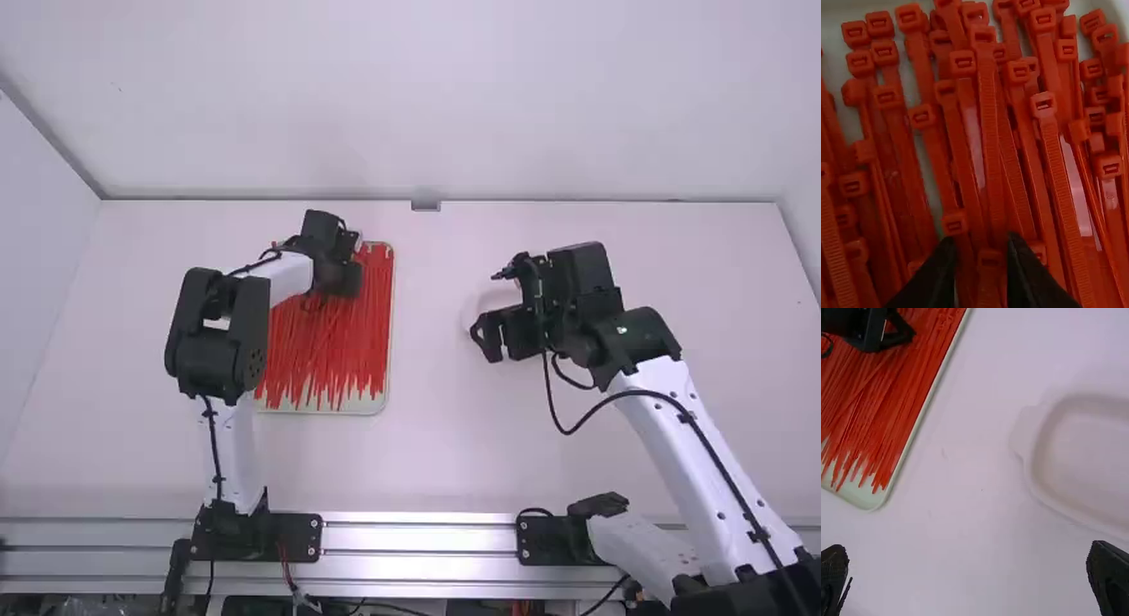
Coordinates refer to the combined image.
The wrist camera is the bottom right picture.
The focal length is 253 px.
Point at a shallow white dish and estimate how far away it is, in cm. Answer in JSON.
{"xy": [1100, 463], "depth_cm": 29.7}
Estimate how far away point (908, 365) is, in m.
0.378
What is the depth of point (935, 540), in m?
0.336
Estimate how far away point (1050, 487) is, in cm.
30.5
